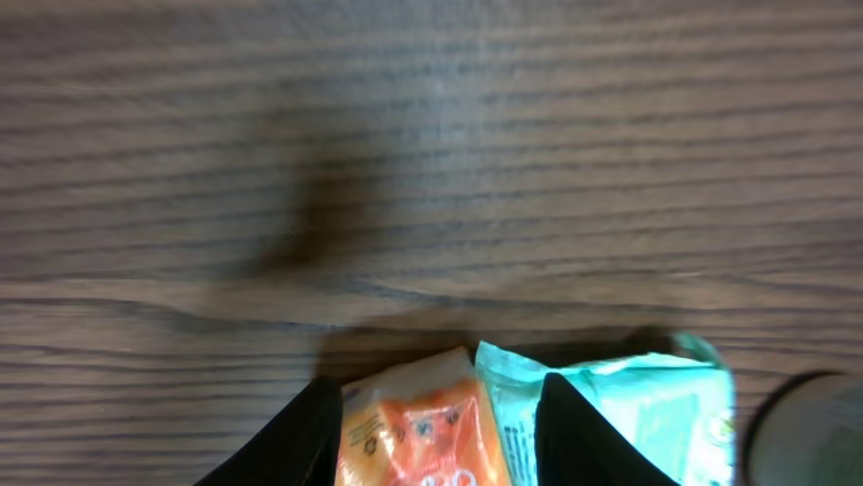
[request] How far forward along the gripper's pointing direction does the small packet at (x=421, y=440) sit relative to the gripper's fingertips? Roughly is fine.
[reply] Approximately 1 centimeter.
